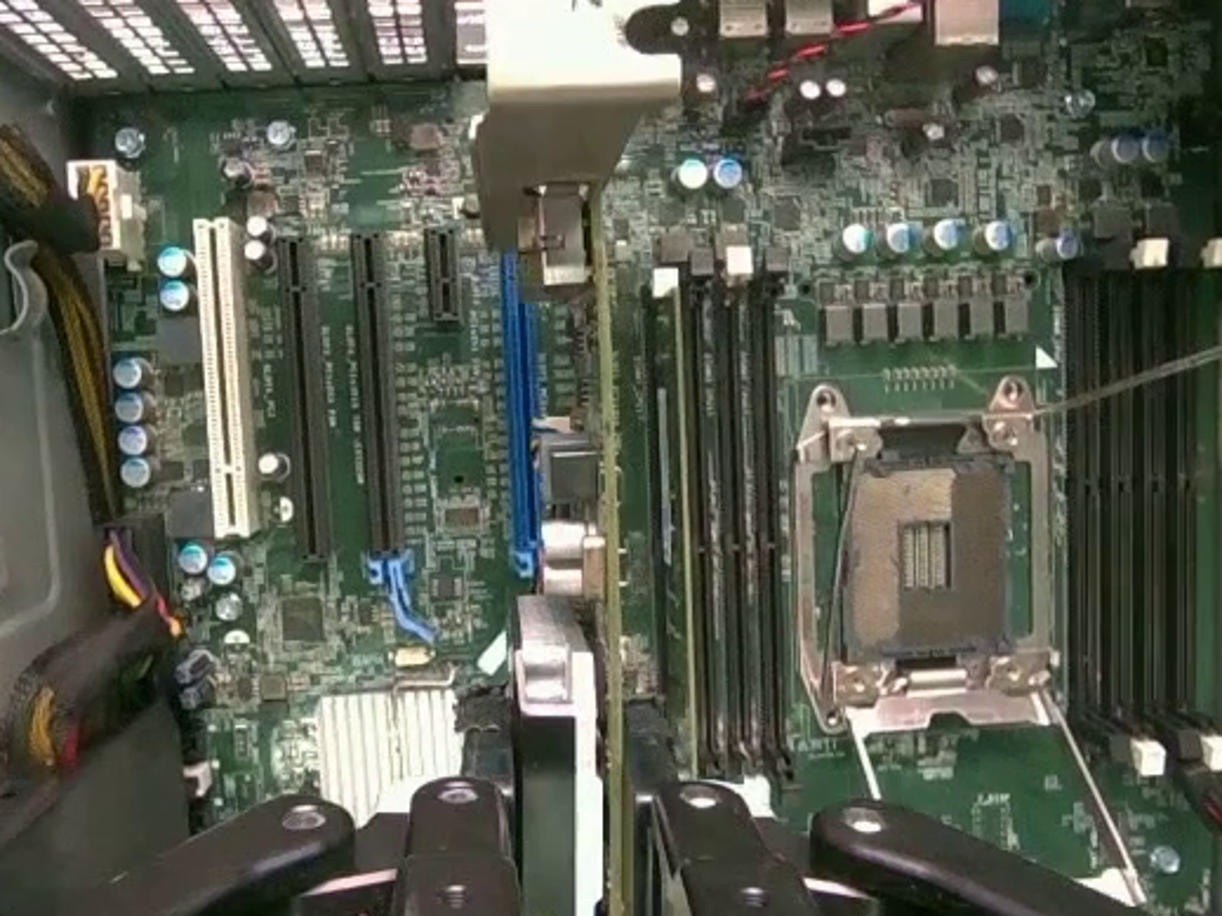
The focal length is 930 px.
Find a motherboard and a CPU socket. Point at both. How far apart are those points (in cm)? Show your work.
Motherboard: pixel (888, 260), depth: about 26.7 cm
CPU socket: pixel (924, 575), depth: about 27.2 cm
Difference in the image plane: about 9.3 cm
Depth difference = 27.2 - 26.7 = 0.5 cm
Straight-line distance = sqrt(difference in the image plane^2 + depth difference^2) = sqrt(9.3^2 + 0.5^2) = 9.3 cm
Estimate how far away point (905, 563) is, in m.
0.27
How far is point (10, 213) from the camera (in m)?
0.19
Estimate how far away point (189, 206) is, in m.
0.26
